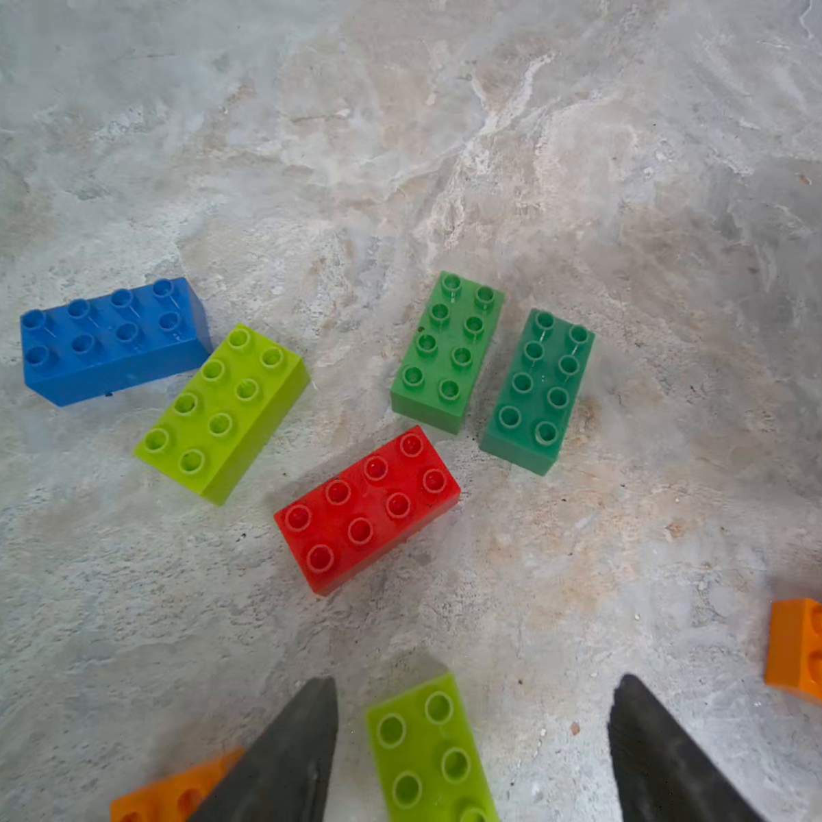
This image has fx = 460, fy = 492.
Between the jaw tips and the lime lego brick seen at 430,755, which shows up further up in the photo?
the jaw tips
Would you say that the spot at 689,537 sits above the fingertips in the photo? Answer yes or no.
yes
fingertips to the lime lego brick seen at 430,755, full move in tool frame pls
left: 1.4 cm, down: 6.0 cm, forward: 2.2 cm
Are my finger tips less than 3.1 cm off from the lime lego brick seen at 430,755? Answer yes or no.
no
